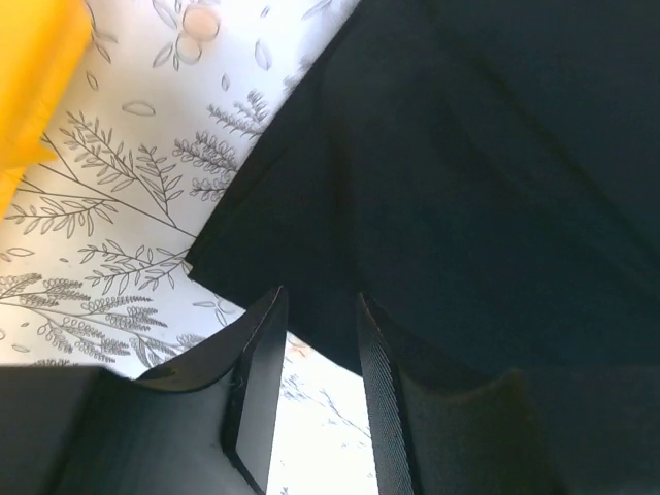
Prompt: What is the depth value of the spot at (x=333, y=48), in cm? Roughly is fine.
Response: 16

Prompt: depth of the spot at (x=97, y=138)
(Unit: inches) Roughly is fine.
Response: 6

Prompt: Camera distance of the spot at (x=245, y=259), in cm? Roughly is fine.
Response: 18

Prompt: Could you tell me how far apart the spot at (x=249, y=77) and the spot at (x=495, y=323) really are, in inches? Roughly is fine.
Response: 6

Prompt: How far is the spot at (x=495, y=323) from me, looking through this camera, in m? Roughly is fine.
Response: 0.20

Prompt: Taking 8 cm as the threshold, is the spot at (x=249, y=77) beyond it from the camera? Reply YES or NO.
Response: YES

